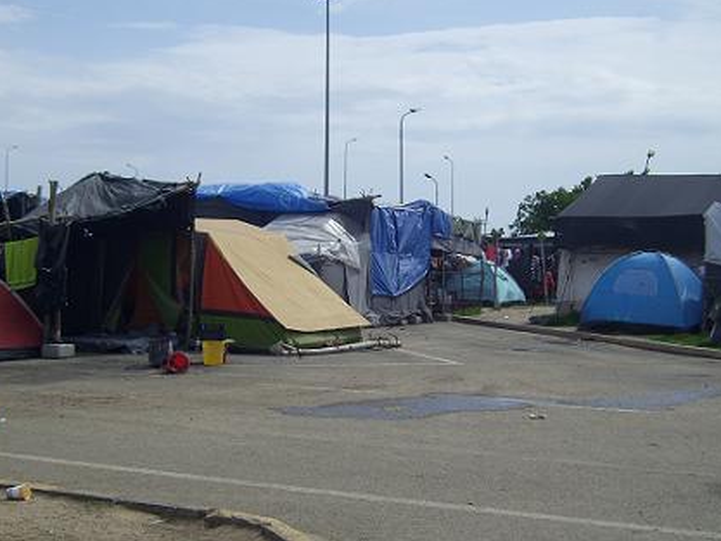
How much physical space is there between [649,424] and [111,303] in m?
14.3

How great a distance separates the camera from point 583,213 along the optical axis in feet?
133

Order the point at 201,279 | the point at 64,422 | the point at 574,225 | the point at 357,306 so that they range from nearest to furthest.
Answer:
1. the point at 64,422
2. the point at 201,279
3. the point at 357,306
4. the point at 574,225

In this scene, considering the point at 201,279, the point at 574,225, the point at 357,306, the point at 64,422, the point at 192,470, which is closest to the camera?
the point at 192,470

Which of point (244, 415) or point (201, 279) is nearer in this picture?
point (244, 415)

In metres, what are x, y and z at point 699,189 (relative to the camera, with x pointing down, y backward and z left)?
(-2.95, -40.31, -12.29)

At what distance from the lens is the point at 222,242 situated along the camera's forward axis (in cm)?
2299

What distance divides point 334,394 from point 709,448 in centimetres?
590

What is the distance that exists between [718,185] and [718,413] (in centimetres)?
2741

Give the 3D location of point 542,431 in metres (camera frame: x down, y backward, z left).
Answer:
(1.89, -13.08, -2.14)

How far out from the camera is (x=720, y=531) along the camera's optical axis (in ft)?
27.2

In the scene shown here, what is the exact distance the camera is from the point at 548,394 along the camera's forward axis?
16.7 metres

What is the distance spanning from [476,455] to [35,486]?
14.7ft

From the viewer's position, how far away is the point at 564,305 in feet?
120

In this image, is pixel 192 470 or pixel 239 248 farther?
pixel 239 248

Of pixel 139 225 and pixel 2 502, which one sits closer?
pixel 2 502

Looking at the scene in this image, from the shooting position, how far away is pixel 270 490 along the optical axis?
31.1ft

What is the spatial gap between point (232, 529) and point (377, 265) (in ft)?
80.5

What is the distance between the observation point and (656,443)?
40.6 ft

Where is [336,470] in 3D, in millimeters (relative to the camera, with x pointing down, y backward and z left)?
(1873, -10385, 226)

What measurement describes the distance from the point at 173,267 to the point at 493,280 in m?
22.1

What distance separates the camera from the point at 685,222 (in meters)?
38.1

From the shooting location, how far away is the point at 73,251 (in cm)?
2417
